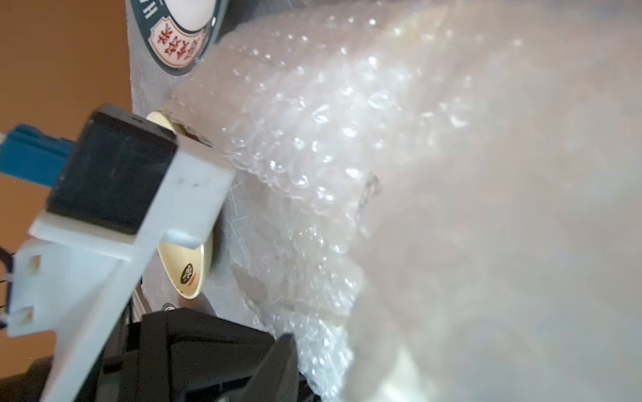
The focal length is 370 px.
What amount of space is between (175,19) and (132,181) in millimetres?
207

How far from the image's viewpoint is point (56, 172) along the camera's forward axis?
127mm

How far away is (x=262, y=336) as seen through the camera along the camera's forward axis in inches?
7.11

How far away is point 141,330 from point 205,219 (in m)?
0.057

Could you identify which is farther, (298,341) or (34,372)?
(298,341)

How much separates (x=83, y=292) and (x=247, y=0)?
16.2 cm

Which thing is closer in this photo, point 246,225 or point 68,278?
point 68,278

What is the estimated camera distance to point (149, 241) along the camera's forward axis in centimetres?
13.4

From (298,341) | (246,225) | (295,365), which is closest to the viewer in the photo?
(295,365)

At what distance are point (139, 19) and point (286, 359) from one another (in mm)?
307

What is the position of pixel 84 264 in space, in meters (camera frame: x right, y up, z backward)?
(-0.073, -0.017, -0.133)

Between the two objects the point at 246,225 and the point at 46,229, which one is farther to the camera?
the point at 246,225

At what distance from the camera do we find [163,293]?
0.518 meters

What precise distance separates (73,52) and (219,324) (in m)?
0.426

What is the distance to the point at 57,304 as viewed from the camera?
137mm

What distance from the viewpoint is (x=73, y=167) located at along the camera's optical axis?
0.398ft

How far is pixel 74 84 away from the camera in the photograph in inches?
18.81

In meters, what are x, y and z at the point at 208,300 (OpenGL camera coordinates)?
(-0.101, -0.082, -0.379)

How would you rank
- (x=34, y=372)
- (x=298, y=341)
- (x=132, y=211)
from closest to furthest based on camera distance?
1. (x=132, y=211)
2. (x=34, y=372)
3. (x=298, y=341)

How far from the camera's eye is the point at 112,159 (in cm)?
12.4

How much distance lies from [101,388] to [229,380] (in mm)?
41

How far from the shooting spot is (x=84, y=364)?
0.437ft

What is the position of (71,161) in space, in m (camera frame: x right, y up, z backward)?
(-0.073, 0.012, -0.121)
